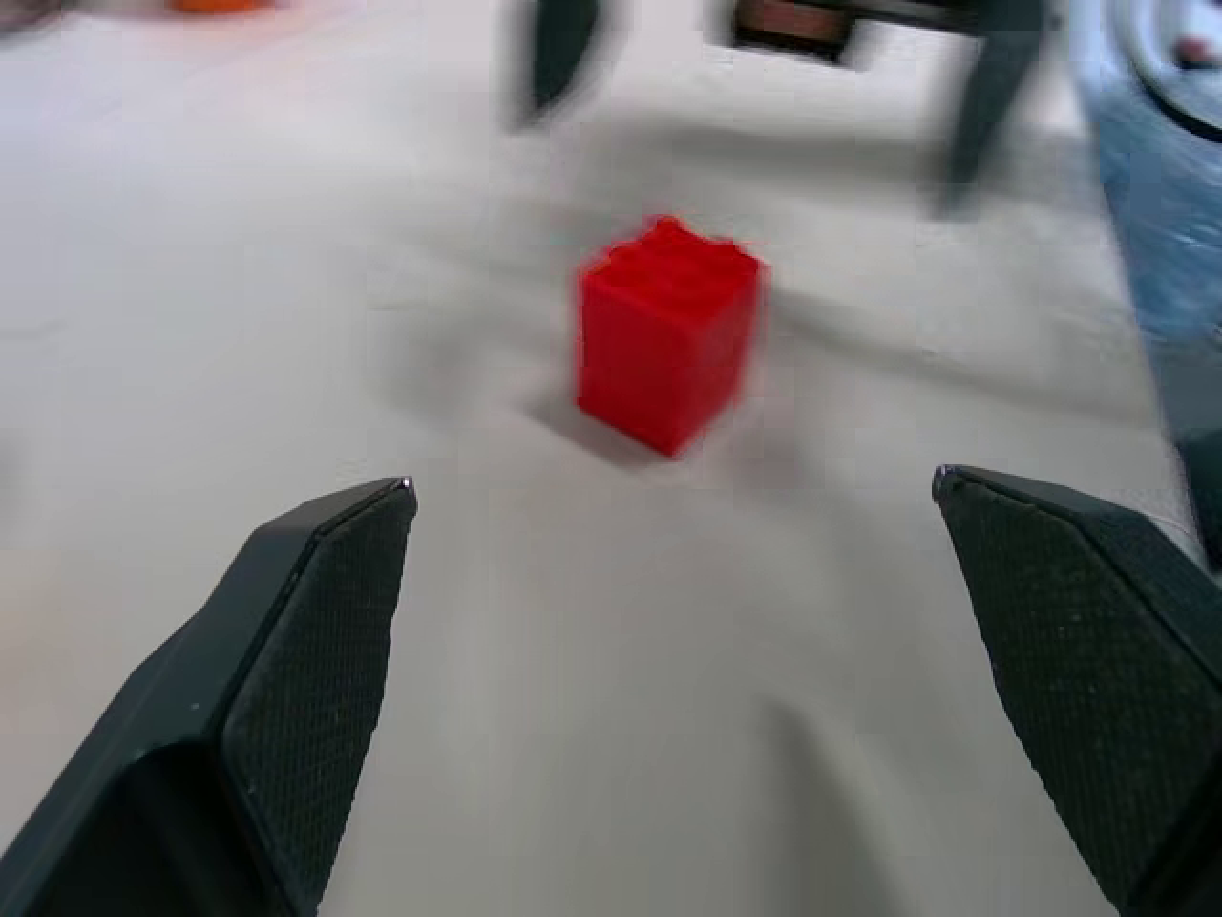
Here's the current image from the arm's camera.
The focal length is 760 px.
depth from camera for the red cube
[a] 32.4 centimeters
[b] 15.1 centimeters
[c] 69.5 centimeters
[d] 148.8 centimeters
-> [b]
Judging by the image, how wide do you think the red cube is?
[a] 16.3 centimeters
[b] 6.7 centimeters
[c] 4.3 centimeters
[d] 10.4 centimeters
-> [c]
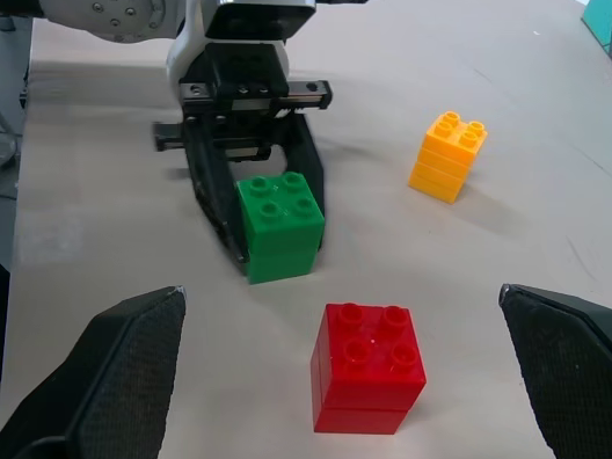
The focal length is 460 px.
depth from camera for the red cube
[a] 70.0 centimeters
[b] 31.9 centimeters
[c] 14.5 centimeters
[d] 6.6 centimeters
-> [c]
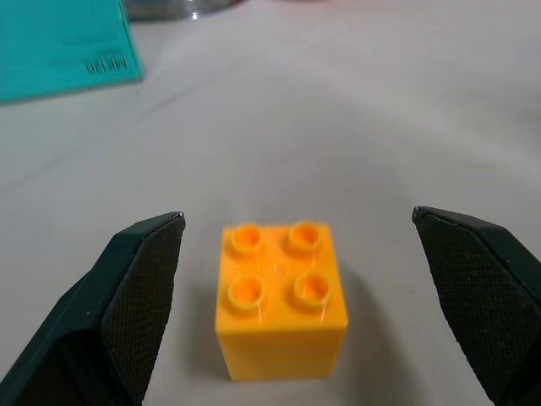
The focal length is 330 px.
depth from camera for the small yellow studded plastic cube
[a] 8.4 centimeters
[b] 4.5 centimeters
-> [a]
